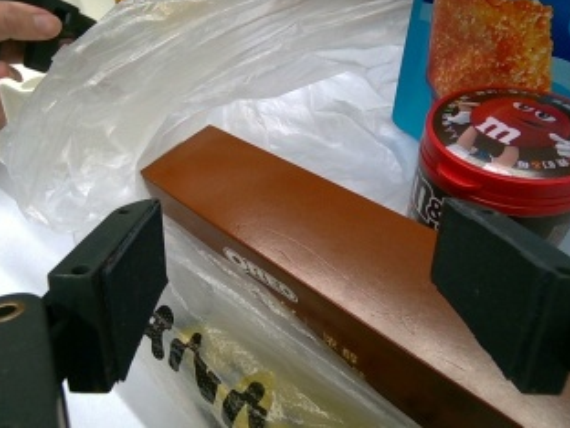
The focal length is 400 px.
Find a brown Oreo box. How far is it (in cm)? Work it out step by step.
Position in the image: (316, 264)
Opposite edges: (325, 339), (420, 226)
Size in the image = √((420 − 325)² + (339 − 226)²) = 148 px
Real size ≈ 5.4 cm
Distance = focal length × real size ÷ size in the image = 400 × 5.4 ÷ 148 = 14.6 cm
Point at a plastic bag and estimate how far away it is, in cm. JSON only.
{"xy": [189, 90], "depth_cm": 22.3}
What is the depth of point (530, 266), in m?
0.07
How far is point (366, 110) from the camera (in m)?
0.28
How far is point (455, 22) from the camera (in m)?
0.19
